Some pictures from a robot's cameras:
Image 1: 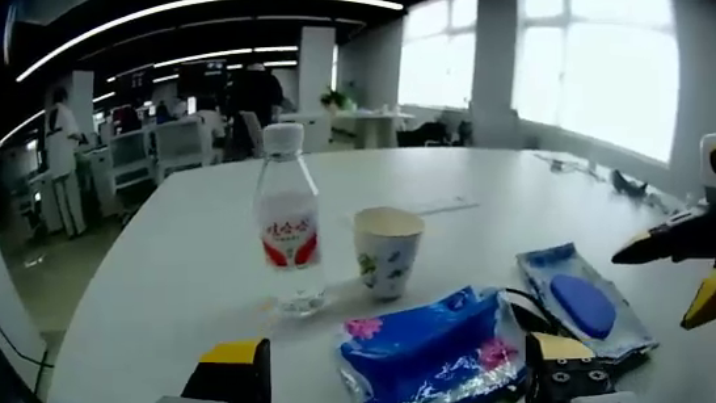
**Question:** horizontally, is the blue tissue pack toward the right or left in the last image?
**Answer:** right

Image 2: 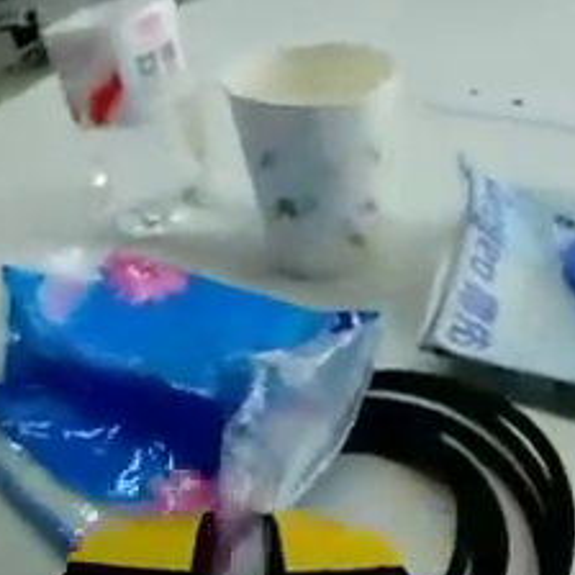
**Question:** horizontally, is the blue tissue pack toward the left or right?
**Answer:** left

